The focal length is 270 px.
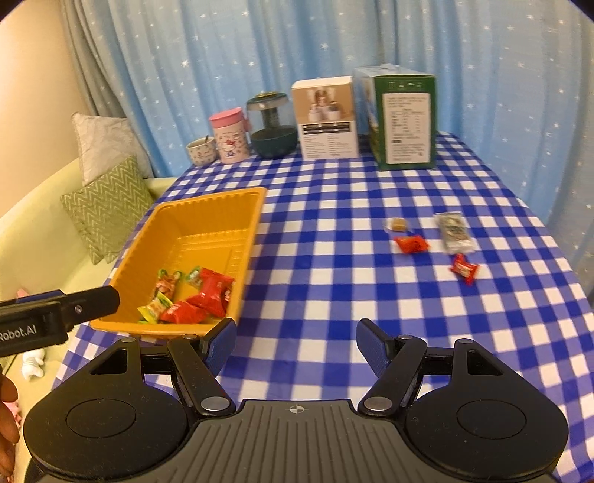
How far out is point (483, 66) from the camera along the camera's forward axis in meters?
0.51

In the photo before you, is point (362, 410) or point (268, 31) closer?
point (362, 410)

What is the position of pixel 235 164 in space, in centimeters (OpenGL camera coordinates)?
(-16.0, 24.5, -69.6)

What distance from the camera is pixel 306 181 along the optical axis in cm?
55.8

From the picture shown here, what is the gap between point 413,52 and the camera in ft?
1.87

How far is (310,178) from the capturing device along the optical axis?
1.842ft

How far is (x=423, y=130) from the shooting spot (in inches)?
18.48

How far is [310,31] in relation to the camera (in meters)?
0.67

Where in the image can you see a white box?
(327, 119)

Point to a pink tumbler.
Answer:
(229, 139)

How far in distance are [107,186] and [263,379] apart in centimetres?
118.9

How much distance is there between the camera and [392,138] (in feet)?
1.61

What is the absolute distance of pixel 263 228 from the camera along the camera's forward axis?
46.6 cm

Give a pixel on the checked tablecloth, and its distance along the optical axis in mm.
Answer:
(327, 238), 421 mm

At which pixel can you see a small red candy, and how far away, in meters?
(464, 268), 0.307 meters

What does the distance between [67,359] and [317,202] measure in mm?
520

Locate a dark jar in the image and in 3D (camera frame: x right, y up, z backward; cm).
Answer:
(274,126), at (-5.7, 33.3, -65.5)

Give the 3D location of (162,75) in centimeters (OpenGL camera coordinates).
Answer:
(-60.5, 81.9, -94.5)

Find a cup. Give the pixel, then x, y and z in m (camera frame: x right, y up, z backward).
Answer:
(201, 150), at (-0.266, 0.300, -0.708)

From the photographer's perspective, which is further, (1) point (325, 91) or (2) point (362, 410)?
(1) point (325, 91)

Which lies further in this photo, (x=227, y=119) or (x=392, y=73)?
(x=227, y=119)

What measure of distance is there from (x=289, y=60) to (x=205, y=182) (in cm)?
50.3

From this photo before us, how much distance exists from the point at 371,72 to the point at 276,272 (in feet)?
1.49
